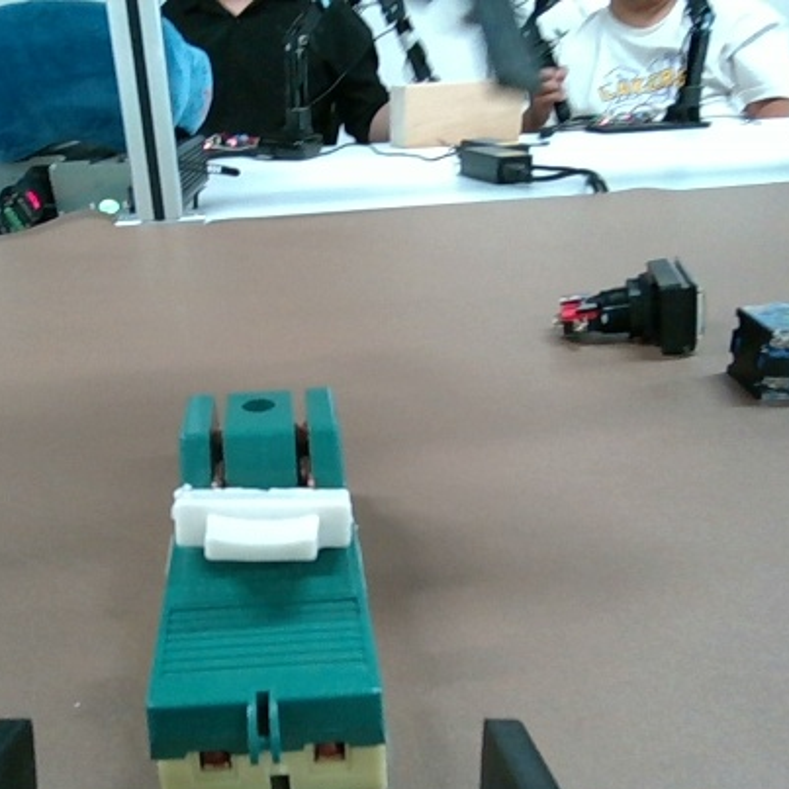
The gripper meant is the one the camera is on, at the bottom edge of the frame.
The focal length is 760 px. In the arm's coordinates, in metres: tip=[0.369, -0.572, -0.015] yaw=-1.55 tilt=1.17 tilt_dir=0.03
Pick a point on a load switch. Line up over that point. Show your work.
Load switch: pixel (267, 635)
Spot straight below the gripper: (258, 765)
Error right in the picture ≈ 0.004 m
Error up in the picture ≈ 0.005 m
Picture right, in the arm's axes = (cos(yaw), sin(yaw)) = (cos(-1.55), sin(-1.55)) = (0.021, -1.000)
Picture up, in the arm's axes = (-sin(yaw), cos(yaw)) = (1.000, 0.021)
Move = error right * picture right + error up * picture up = 0.004 * (0.021, -1.000) + 0.005 * (1.000, 0.021) = (0.005, -0.004) m
New position = tip + move = (0.369, -0.572) + (0.005, -0.004) = (0.374, -0.576) m
Length of the move = sqrt(0.005^2 + (-0.004)^2) = 0.006 m
Lined up before moving (within 0.02 m)? 0.006 < 0.02, so yes
